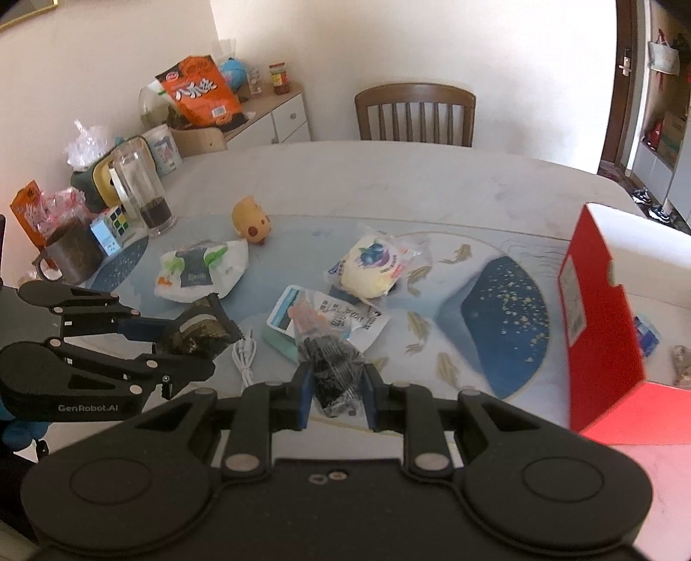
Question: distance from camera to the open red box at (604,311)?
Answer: 0.191 m.

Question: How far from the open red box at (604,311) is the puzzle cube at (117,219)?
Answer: 0.735 m.

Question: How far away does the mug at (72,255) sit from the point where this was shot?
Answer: 0.416 m.

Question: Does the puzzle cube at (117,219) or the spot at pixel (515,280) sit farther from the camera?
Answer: The puzzle cube at (117,219).

